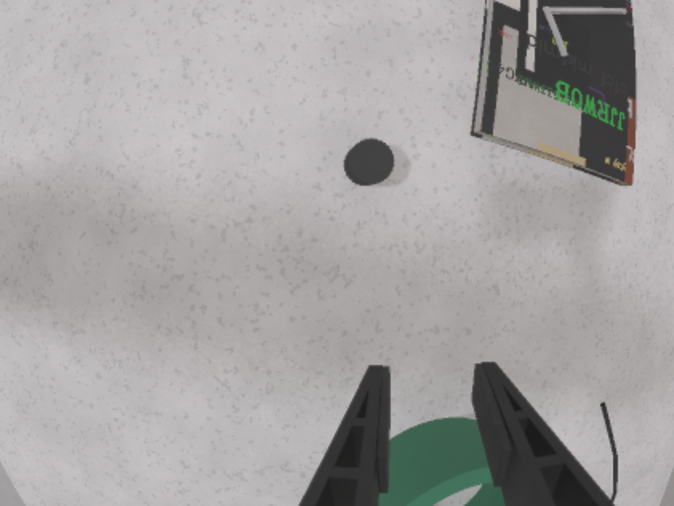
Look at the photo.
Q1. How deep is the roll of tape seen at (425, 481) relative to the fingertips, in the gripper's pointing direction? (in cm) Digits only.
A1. 1.6

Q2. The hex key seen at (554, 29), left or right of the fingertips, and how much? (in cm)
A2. right: 7.8

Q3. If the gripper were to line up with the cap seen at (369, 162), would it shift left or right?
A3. left

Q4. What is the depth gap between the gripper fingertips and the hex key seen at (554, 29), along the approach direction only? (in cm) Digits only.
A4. 10.1

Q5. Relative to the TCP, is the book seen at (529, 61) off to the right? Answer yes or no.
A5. Yes

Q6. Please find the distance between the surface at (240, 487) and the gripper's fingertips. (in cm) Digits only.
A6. 14.1

